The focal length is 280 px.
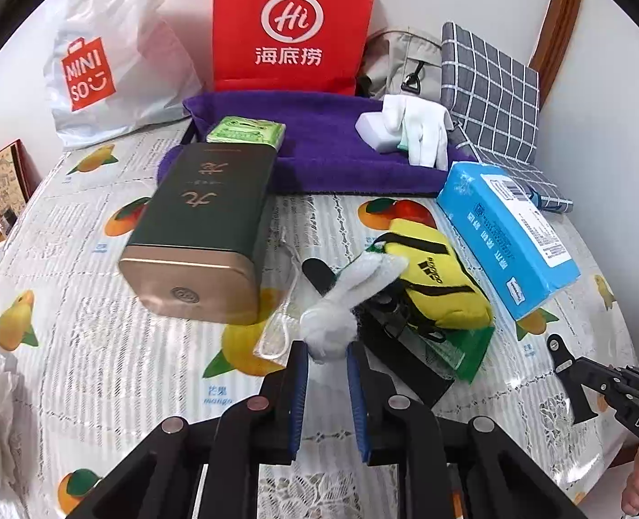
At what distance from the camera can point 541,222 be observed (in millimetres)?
212

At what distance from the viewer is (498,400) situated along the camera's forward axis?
0.515 ft

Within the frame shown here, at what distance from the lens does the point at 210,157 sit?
181mm

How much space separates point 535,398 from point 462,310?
13.6 cm

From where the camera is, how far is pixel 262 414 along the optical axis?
0.067 metres

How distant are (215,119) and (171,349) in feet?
1.010

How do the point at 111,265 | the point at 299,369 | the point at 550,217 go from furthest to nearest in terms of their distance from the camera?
the point at 550,217, the point at 111,265, the point at 299,369

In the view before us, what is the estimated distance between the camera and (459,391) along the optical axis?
0.161 meters

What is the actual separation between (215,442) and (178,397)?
0.351ft

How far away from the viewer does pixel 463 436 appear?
0.059 m

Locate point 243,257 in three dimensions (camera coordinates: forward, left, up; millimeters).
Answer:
(134, 37, 1)

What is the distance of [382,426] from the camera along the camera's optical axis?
6.7cm

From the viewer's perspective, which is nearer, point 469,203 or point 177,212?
point 177,212

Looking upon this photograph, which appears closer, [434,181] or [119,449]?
[119,449]

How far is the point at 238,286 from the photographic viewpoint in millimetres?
139

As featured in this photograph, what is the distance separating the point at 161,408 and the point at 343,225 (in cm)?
20.1

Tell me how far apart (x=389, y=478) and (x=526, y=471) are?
0.115 m

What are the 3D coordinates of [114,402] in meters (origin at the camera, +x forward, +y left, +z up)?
(0.123, 0.131, -0.087)

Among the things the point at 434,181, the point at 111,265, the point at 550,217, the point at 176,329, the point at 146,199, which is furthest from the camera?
the point at 550,217

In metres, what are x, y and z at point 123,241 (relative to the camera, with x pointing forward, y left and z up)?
(0.201, 0.173, 0.019)

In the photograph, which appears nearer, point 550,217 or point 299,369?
point 299,369

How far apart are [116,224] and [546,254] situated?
0.389 metres

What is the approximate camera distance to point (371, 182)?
258 mm
